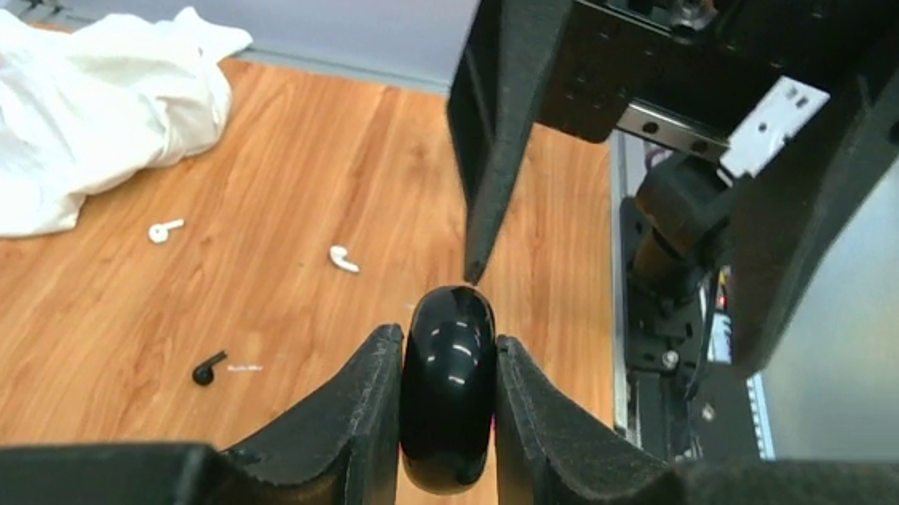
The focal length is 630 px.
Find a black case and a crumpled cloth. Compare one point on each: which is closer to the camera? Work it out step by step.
Black case: at (447, 419), depth ≈ 12.9 cm
Crumpled cloth: at (74, 115), depth ≈ 53.2 cm
Depths: 12.9 < 53.2
Closer to the camera: black case
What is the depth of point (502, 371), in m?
0.115
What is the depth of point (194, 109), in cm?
57.2
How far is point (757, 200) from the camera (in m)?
0.207
